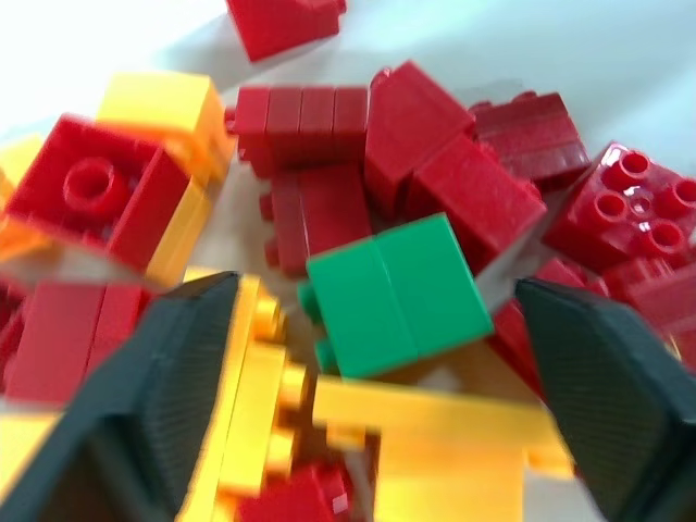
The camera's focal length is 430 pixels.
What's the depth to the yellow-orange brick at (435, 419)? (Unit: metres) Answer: Close to 0.093 m.
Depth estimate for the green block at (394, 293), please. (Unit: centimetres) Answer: It's about 9.9 cm away.
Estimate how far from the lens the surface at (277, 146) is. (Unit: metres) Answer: About 0.122 m.
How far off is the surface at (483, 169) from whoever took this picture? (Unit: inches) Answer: It's roughly 4.3 in from the lens.
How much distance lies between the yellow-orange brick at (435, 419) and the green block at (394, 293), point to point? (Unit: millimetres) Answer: ~29 mm
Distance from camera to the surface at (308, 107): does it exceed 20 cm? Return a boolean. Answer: False
